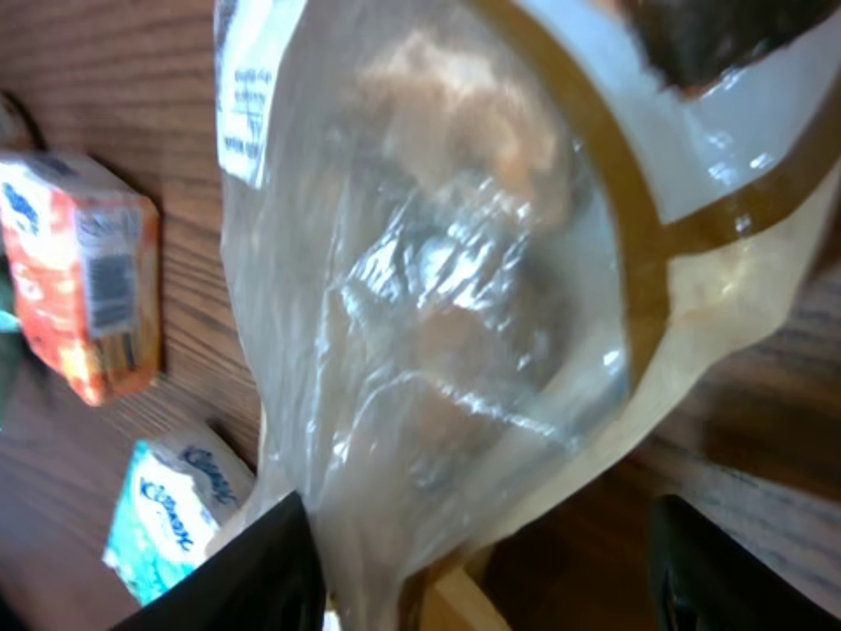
Query: fingertips—the packet @ column 188, row 481 distance (cm)? Leave out the unit.
Result: 12.7
Query: End effector frame, image vertical: up or down toward the orange carton @ column 79, row 225?
Result: up
Query: Q: lateral offset of the orange carton @ column 79, row 225 from the end effector's fingertips. Measure in cm. Leave out the unit. Use signs: + is left.
Result: +12.7
Query: The orange carton @ column 79, row 225 — how far ahead of the fingertips along the approach axis (cm)? Leave out the unit.
Result: 9.2
